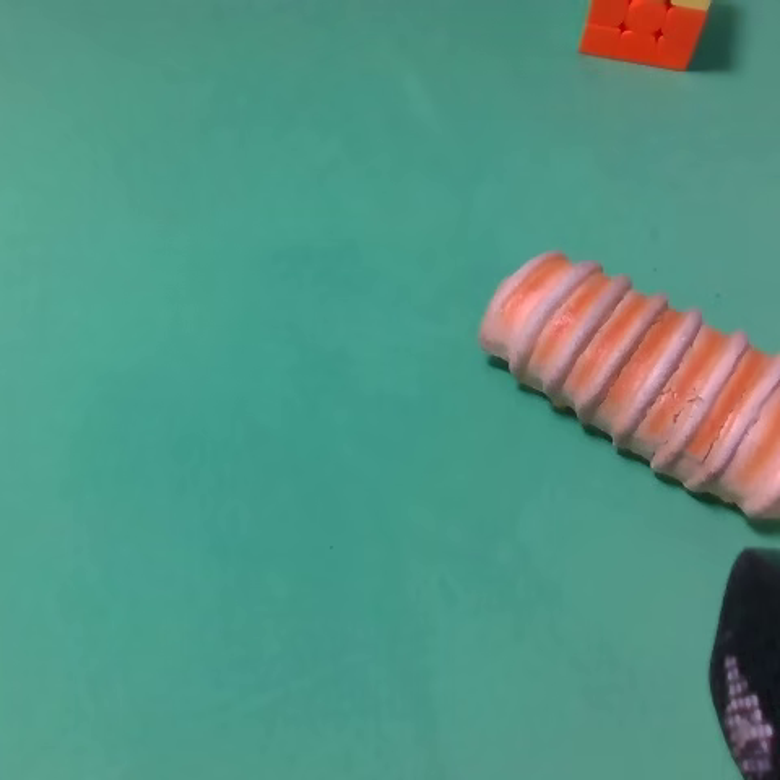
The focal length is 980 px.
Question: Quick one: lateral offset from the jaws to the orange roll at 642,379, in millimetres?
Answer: 137 right

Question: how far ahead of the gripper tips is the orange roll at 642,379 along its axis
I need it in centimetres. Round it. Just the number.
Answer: 24

